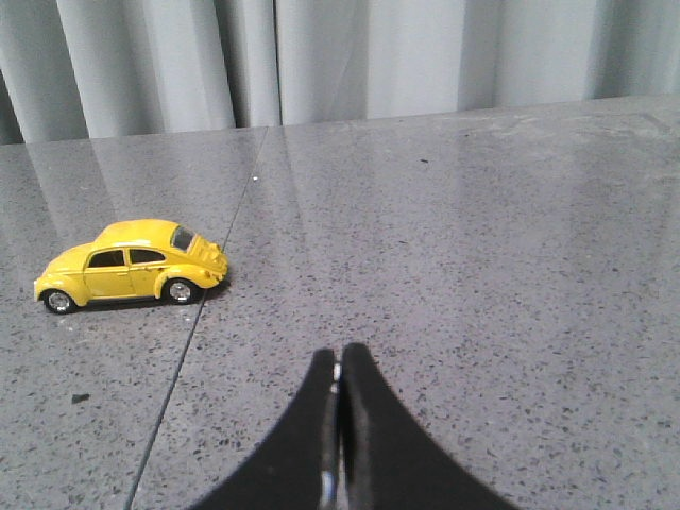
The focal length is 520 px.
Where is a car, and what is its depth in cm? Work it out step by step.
Position in the image: (133, 267)
Edge pixels: (126, 221), (132, 299)
Span in the image = sqrt((132 - 126)^2 + (299 - 221)^2) = 78 px
Physical span ≈ 4.6 cm
Distance from the camera = focal length * physical span / span in the image = 520 * 4.6 / 78 = 30.7 cm
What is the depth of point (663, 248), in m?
0.322
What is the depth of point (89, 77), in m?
0.654
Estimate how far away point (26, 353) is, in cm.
27.1
